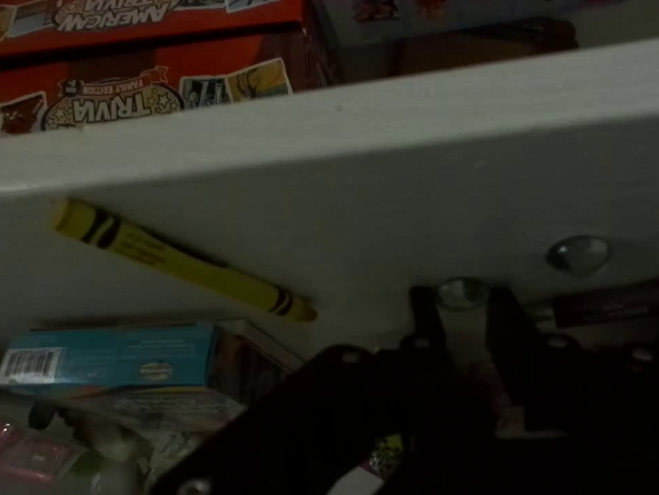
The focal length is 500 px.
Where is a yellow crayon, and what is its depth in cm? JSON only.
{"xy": [86, 224], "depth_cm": 12.5}
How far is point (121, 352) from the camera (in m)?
0.18
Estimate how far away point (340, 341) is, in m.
0.21
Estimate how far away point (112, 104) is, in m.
0.34
